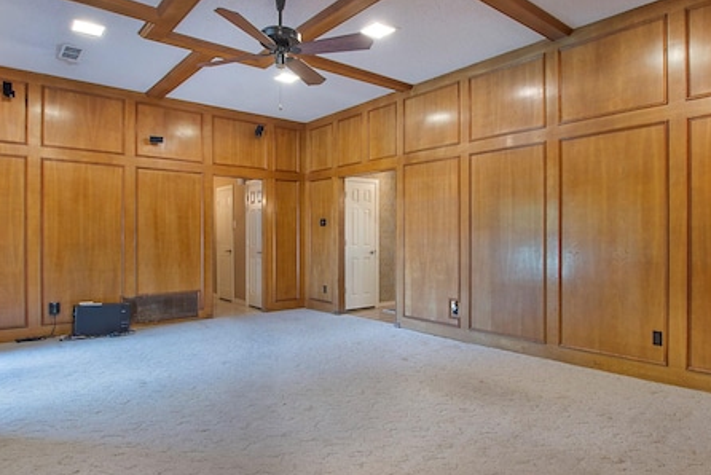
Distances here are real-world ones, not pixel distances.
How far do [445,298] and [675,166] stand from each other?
8.91ft

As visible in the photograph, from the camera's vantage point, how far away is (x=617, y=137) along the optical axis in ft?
12.7

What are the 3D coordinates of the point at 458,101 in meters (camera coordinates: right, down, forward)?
(1.18, -1.56, 5.28)

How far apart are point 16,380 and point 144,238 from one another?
265 cm

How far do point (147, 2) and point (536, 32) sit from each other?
3326 millimetres

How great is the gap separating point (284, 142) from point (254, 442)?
5.73 meters

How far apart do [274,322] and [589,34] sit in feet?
16.2

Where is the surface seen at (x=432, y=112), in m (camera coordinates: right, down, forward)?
(0.95, -1.51, 5.62)

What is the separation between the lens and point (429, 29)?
4207 millimetres

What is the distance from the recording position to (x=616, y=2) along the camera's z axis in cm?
363

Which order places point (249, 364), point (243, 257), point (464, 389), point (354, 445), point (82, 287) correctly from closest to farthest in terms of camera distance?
1. point (354, 445)
2. point (464, 389)
3. point (249, 364)
4. point (82, 287)
5. point (243, 257)

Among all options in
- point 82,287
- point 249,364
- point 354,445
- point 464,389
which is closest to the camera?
point 354,445

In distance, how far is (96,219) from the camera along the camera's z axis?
6.05 m

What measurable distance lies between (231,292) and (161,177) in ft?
9.50

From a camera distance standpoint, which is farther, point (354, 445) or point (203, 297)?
point (203, 297)

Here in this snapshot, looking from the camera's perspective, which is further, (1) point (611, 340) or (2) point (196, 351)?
(2) point (196, 351)

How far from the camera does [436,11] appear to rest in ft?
12.7

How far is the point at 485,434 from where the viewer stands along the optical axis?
2.73 meters

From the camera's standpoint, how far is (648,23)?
3.68m

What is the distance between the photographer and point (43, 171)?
18.8 ft

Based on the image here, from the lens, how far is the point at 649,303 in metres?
3.68

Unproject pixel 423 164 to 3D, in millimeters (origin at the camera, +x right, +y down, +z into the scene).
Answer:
(849, -894, 5736)

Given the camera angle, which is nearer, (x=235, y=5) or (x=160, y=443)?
(x=160, y=443)
